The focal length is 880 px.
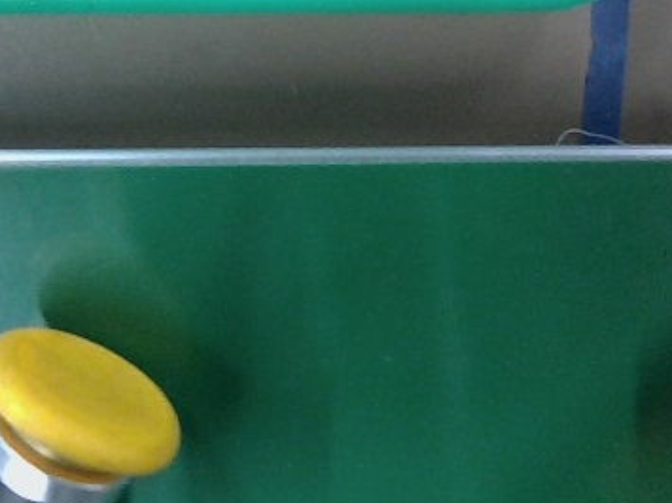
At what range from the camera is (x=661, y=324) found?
0.581 feet

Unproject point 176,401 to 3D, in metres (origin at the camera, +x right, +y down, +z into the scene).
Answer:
(-0.032, 0.030, 0.172)

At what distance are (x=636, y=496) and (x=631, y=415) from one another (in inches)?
0.69

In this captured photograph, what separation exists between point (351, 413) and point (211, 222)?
4.7 cm

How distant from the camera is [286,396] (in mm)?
174

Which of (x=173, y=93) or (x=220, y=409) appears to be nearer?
(x=220, y=409)

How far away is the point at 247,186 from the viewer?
0.543 ft

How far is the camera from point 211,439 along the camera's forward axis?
6.86 inches

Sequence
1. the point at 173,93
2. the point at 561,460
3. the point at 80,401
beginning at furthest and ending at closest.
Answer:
1. the point at 173,93
2. the point at 561,460
3. the point at 80,401

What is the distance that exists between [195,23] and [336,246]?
89mm

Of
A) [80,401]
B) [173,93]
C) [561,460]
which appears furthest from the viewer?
[173,93]

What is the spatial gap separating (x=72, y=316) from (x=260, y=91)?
0.09 m

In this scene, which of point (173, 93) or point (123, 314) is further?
point (173, 93)

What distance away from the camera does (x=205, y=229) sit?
6.55 inches

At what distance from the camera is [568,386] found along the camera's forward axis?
0.18m

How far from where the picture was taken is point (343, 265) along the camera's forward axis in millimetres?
170

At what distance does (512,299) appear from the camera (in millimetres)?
174

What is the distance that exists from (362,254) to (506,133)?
86 mm

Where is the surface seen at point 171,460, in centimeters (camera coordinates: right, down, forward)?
(-3.2, 4.0, 16.6)

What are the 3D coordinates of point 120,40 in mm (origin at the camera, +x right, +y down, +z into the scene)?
(-56, -55, 225)

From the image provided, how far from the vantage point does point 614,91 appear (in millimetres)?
240

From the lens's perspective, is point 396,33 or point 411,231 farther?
point 396,33
